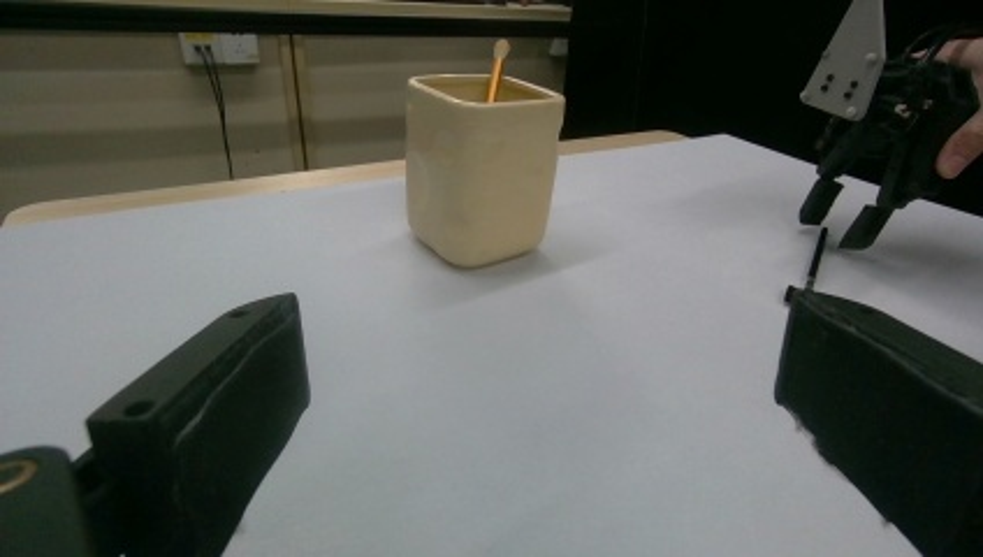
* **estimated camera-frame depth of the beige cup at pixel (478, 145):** 11 inches
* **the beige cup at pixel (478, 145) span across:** 4 inches
